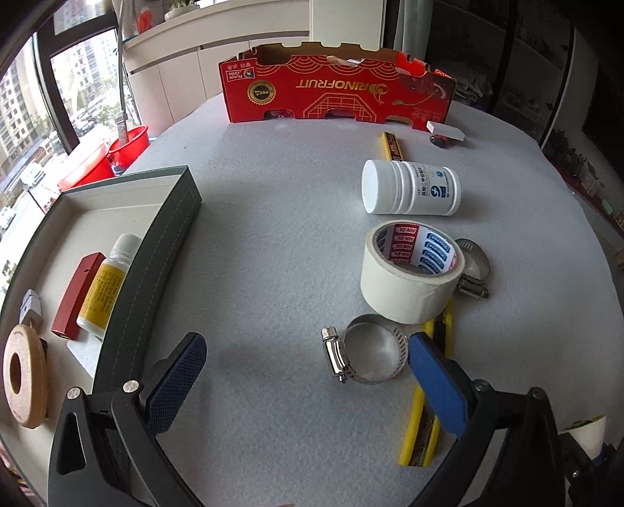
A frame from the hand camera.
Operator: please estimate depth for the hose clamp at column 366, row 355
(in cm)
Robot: 11 cm
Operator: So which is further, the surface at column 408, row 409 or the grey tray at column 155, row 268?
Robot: the grey tray at column 155, row 268
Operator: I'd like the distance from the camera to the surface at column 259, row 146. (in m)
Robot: 0.22 m
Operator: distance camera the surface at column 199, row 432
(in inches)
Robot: 4 in
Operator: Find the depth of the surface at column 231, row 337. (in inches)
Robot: 5 in
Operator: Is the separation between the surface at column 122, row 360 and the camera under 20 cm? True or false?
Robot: true
